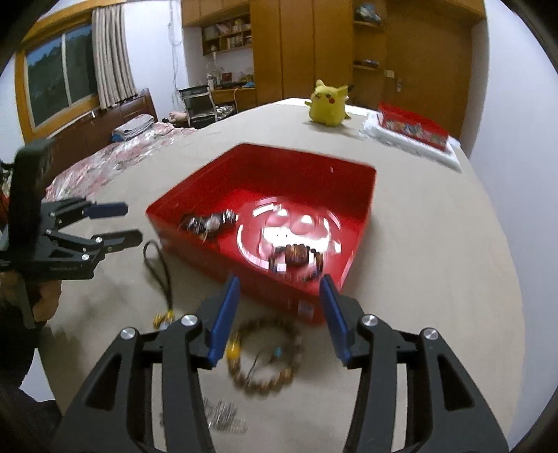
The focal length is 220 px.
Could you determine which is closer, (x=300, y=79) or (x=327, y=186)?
(x=327, y=186)

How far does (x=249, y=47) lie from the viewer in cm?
216.1

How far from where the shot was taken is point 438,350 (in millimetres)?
51

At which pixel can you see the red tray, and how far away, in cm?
(195, 213), 32.2 cm

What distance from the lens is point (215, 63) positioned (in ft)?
8.048

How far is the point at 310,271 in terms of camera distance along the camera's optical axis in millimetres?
241

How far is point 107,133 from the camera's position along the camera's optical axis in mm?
1670

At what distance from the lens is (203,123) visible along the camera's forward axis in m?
2.210

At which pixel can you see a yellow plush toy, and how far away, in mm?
[328, 105], 592 mm

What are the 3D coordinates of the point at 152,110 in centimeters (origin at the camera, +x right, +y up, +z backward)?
(-163.2, 150.7, -208.0)

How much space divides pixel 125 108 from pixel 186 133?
1.078m

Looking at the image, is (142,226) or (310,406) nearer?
(310,406)

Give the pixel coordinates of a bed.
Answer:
(115, 157)

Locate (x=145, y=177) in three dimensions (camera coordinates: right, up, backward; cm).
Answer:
(-33.5, 12.8, -44.9)

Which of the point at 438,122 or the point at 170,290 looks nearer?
the point at 170,290

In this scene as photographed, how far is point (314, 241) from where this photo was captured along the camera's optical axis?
0.279m

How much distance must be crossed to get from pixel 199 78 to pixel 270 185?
335.2 centimetres

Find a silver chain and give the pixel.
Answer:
(223,418)

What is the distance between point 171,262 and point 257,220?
13.8 cm

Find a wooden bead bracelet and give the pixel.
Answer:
[265, 355]

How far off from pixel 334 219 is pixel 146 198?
0.365m

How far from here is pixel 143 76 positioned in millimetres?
1786

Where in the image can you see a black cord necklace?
(159, 265)
